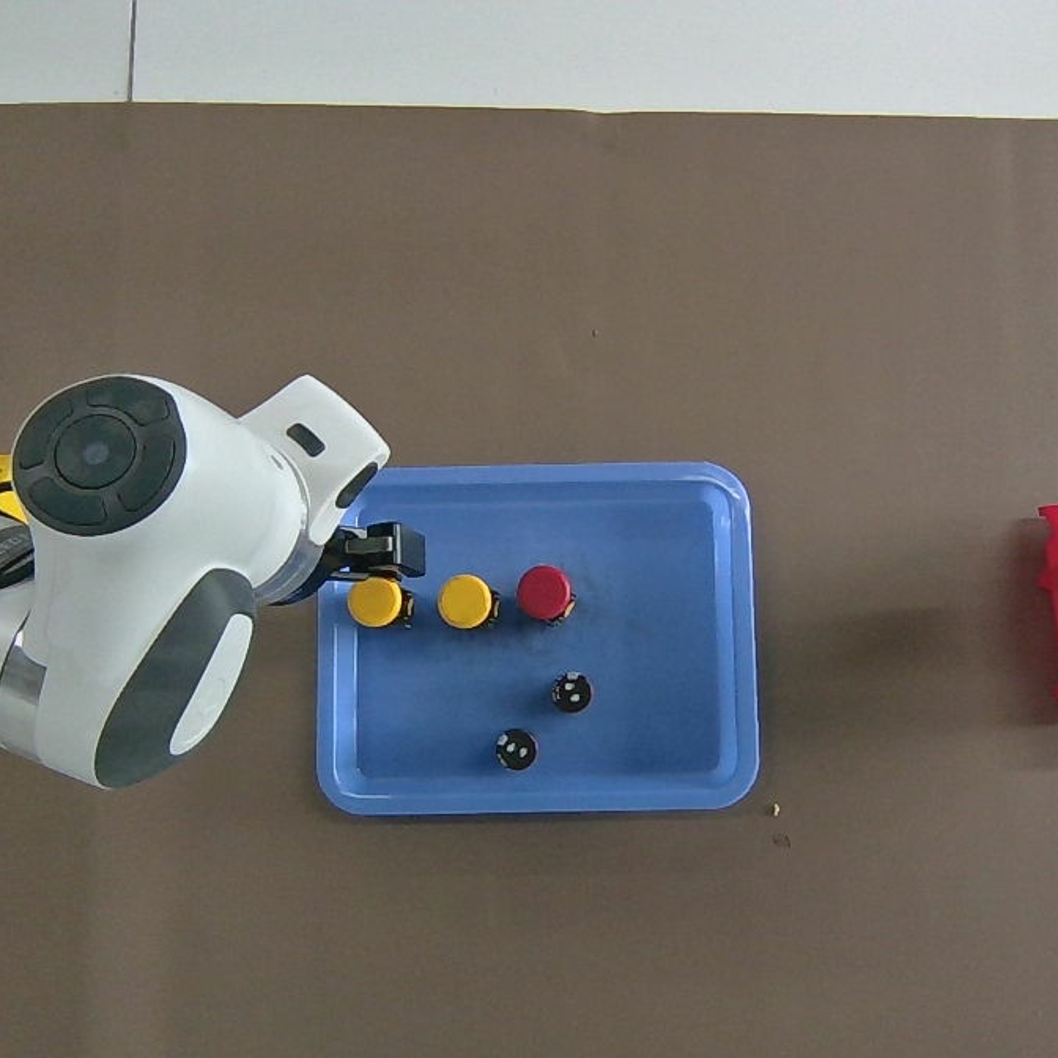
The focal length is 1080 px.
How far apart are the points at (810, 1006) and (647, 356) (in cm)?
52.1
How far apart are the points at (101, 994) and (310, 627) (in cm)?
31.5
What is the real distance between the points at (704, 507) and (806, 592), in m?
0.105
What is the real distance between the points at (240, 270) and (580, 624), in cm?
40.3
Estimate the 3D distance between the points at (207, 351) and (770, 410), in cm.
46.2
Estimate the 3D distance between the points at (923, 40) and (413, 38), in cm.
43.2
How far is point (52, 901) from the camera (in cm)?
81.7
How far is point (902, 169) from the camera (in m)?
0.890
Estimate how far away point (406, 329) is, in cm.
88.0
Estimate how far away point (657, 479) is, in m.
0.843
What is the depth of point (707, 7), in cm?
91.2
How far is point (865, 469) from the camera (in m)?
0.872
